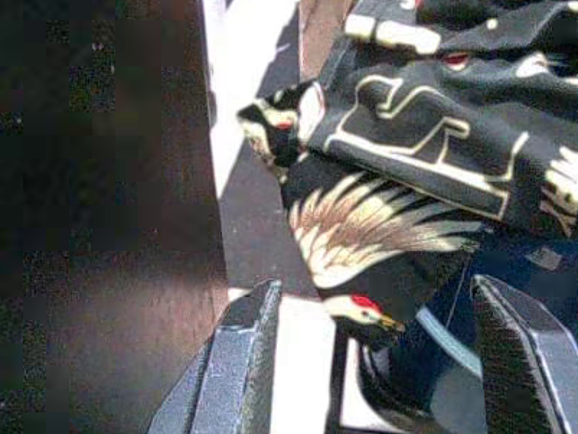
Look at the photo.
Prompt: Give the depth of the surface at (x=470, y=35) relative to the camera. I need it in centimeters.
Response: The surface at (x=470, y=35) sits about 27.1 centimeters away.

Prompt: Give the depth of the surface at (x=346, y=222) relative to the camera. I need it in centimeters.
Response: The surface at (x=346, y=222) sits about 28.6 centimeters away.

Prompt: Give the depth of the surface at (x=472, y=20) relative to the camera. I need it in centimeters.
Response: The surface at (x=472, y=20) sits about 27.6 centimeters away.

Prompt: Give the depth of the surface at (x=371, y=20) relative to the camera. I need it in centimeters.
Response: The surface at (x=371, y=20) sits about 28.9 centimeters away.

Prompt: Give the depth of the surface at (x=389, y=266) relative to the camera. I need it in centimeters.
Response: The surface at (x=389, y=266) sits about 27.5 centimeters away.

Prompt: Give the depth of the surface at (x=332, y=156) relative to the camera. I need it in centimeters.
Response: The surface at (x=332, y=156) sits about 28.9 centimeters away.

